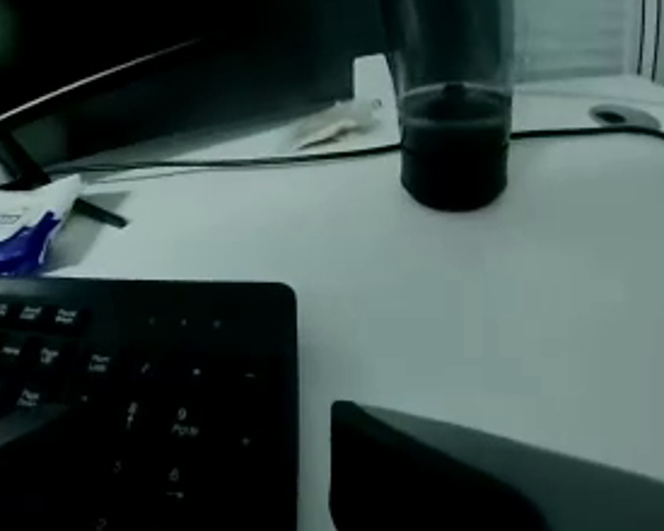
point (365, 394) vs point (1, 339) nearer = point (1, 339)
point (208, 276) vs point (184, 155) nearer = point (208, 276)
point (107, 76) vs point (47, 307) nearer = point (47, 307)
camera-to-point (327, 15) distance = 317 mm
